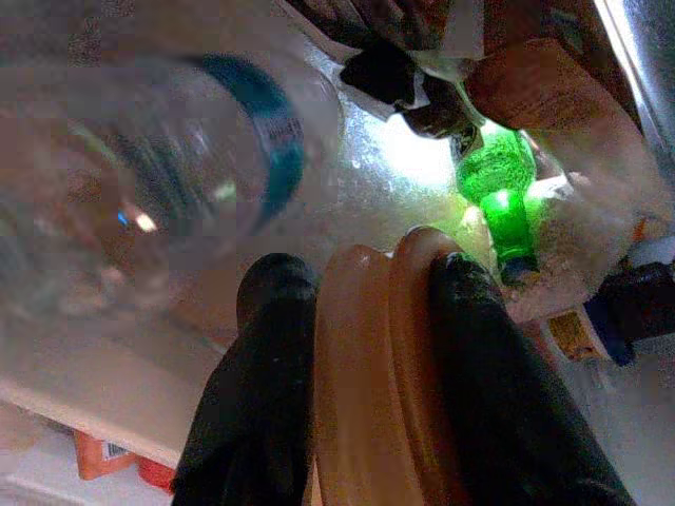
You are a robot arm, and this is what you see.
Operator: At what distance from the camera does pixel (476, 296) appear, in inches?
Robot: 2.9 inches.
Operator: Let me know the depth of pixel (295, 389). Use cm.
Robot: 5.9 centimeters.
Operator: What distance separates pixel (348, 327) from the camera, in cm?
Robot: 7.4 centimeters.
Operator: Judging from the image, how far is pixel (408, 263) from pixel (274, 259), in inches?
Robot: 1.1 inches.
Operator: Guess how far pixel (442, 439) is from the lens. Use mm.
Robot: 63 millimeters.
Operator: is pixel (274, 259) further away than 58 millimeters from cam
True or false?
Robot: True.
